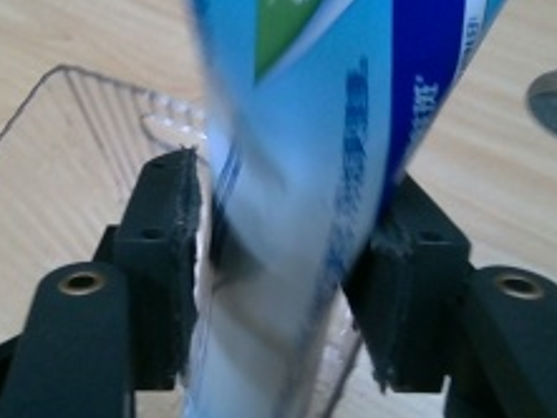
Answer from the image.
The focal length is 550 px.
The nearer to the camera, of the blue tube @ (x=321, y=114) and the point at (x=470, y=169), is the blue tube @ (x=321, y=114).
